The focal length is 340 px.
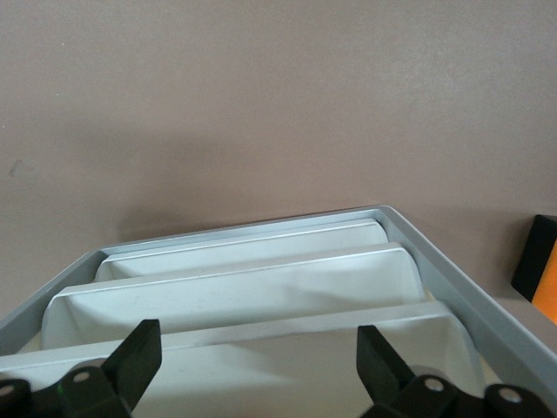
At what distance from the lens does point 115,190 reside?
31.5cm

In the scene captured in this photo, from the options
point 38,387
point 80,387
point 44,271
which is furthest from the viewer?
point 44,271

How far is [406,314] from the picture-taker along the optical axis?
6.63 inches

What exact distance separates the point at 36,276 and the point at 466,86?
44.8 cm

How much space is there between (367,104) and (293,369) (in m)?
0.214

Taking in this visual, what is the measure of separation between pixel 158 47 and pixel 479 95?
0.877 feet

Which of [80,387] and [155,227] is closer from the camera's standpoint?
[80,387]

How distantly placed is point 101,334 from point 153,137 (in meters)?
0.167

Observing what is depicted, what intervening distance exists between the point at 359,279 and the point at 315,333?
75mm

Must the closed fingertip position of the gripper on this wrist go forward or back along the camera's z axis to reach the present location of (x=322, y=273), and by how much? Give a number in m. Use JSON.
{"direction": "forward", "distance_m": 0.069}

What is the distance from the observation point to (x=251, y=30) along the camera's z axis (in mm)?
268

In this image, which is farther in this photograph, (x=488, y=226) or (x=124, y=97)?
(x=488, y=226)

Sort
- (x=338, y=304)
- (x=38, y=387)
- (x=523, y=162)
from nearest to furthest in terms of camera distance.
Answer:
(x=38, y=387) < (x=338, y=304) < (x=523, y=162)

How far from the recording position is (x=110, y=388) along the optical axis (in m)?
0.098

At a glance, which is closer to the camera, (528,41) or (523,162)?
(528,41)

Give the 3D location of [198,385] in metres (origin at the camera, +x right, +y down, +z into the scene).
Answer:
(-0.044, 0.093, 0.181)

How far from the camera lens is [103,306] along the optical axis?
9.57 inches

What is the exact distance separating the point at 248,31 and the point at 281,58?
3.3 centimetres

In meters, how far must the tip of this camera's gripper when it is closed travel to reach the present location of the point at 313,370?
0.035

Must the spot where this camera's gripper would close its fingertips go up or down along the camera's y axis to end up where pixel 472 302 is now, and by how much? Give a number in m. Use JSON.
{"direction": "up", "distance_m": 0.019}

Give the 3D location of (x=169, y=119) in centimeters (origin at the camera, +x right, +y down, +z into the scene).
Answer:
(-9.8, -8.1, 29.3)

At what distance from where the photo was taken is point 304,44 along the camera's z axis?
27.0 cm

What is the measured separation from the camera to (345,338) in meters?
0.169

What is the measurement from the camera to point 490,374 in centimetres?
14.6

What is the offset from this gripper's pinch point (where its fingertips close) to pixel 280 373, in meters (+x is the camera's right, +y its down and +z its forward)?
(0.010, 0.022, 0.012)

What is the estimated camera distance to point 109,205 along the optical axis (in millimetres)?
321

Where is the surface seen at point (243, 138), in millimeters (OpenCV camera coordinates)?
(-33, -65, 296)
